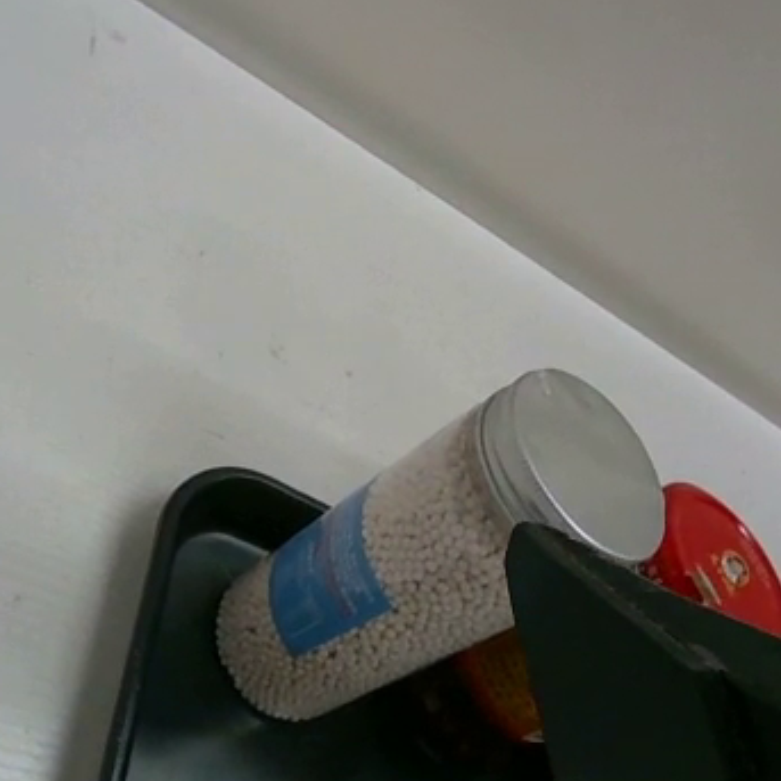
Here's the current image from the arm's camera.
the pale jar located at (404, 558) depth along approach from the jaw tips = 5.1 centimeters
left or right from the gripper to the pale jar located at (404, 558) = right
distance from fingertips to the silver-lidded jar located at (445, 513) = 10.0 centimeters
